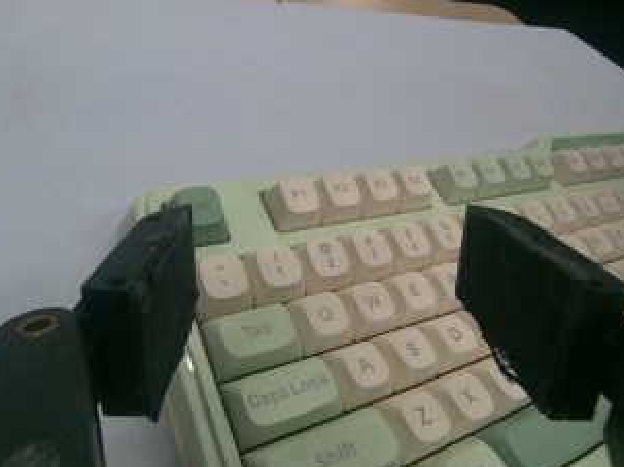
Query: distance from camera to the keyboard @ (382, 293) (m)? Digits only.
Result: 0.154
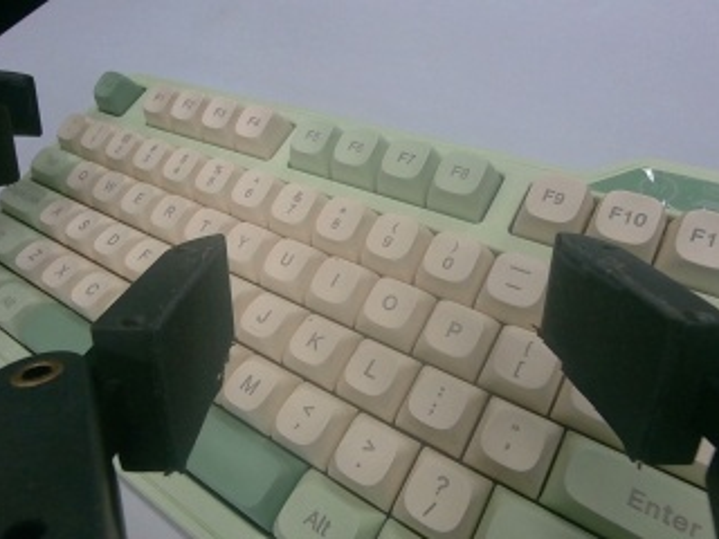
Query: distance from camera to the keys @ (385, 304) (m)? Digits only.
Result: 0.137
